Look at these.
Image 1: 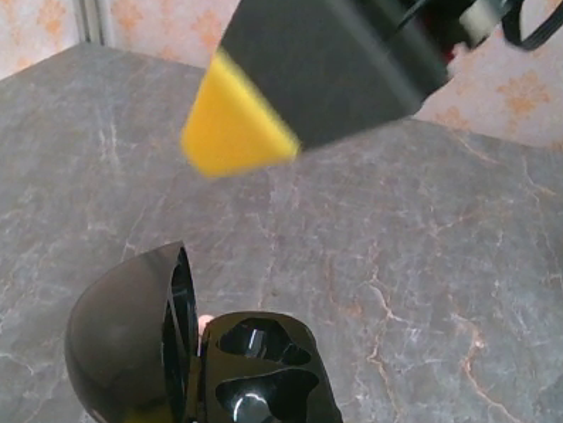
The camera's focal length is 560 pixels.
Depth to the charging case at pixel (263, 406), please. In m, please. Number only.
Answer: 0.08
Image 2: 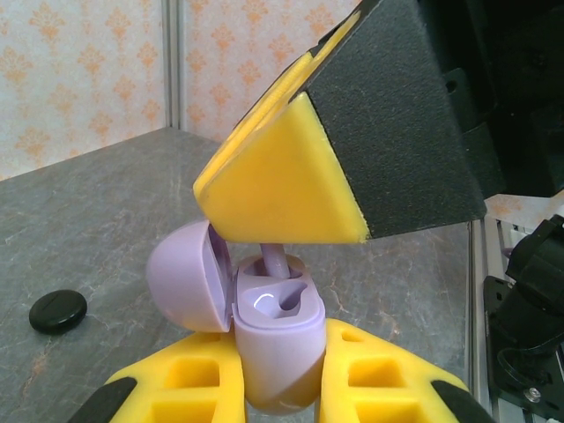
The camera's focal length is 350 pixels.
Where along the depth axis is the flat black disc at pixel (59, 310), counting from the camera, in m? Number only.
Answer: 0.33
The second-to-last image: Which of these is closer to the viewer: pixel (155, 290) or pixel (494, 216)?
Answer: pixel (155, 290)
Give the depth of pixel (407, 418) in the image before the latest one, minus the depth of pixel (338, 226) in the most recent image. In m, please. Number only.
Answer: 0.27
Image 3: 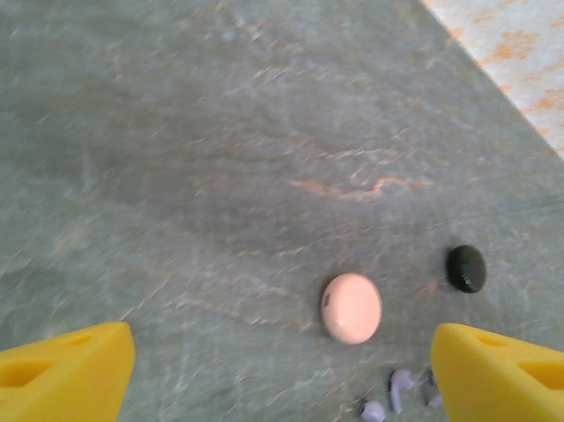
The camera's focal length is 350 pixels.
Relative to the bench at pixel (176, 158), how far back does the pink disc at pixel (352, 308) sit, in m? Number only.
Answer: 0.03
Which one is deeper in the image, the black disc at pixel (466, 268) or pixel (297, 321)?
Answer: black disc at pixel (466, 268)
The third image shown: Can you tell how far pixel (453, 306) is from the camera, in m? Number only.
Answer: 0.35
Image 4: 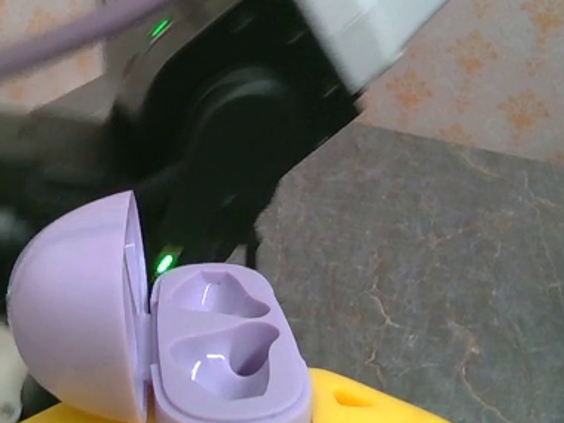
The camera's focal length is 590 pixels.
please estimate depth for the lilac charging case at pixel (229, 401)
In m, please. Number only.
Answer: 0.07
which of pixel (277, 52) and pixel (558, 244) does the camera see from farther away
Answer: pixel (558, 244)
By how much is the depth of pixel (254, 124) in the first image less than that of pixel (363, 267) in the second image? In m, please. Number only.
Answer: 0.33
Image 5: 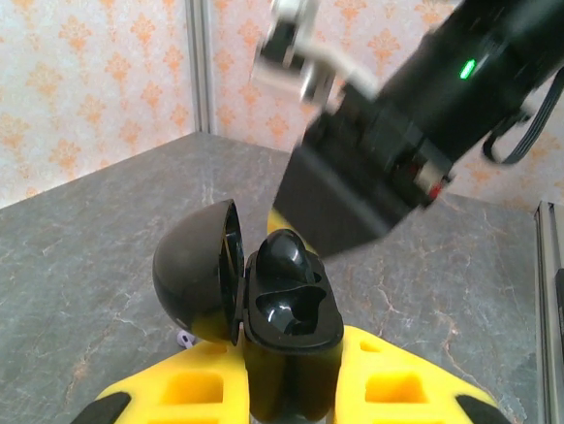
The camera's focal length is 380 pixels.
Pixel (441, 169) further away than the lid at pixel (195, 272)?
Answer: Yep
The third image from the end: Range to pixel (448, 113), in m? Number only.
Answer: 0.41
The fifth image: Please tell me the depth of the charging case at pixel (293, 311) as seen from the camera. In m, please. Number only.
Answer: 0.08
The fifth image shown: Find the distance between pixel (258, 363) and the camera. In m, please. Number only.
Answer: 0.07
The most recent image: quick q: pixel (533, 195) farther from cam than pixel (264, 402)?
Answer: Yep
